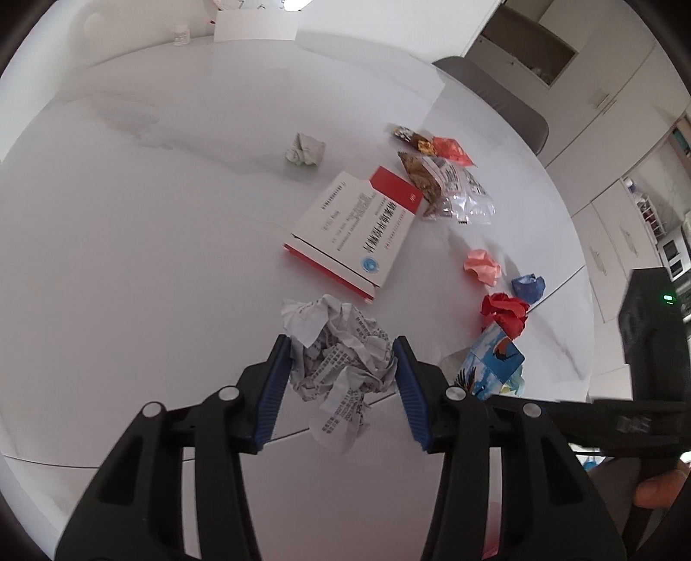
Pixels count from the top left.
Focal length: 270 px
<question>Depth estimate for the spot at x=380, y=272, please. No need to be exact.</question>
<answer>Estimated at 8 in.</answer>
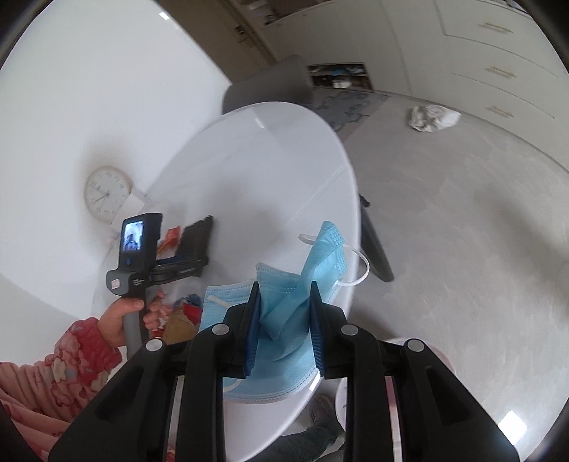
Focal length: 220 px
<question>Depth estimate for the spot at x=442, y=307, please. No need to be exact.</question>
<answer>Estimated at 28 in.</answer>
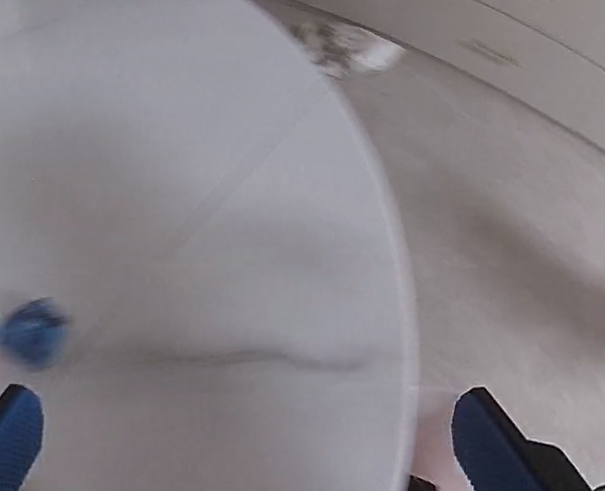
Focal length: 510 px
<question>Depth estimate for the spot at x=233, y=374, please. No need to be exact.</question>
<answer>Estimated at 13 in.</answer>
